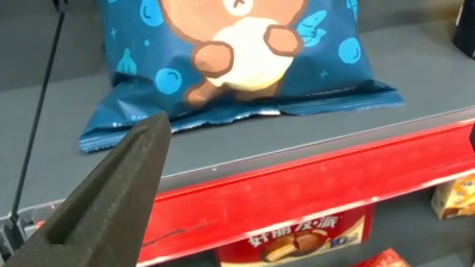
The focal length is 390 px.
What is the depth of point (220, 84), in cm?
23.6
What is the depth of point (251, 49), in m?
0.236
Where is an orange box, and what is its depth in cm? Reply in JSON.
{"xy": [290, 242], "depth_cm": 63.6}
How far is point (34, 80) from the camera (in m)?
0.308
